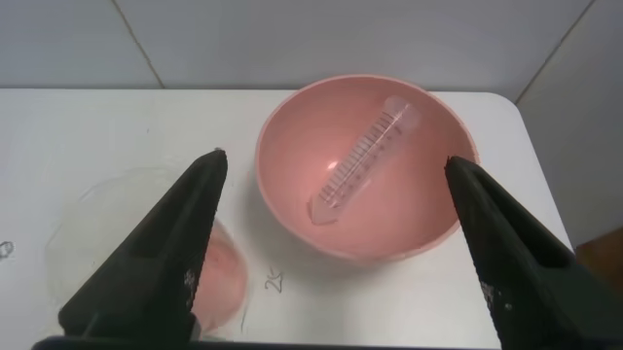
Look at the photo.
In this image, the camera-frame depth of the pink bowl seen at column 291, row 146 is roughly 25cm.
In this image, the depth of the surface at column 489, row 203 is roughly 9cm.
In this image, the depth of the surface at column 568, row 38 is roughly 28cm.
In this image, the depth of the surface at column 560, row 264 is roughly 8cm.
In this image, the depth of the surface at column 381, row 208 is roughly 26cm.
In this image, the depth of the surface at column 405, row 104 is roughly 25cm.
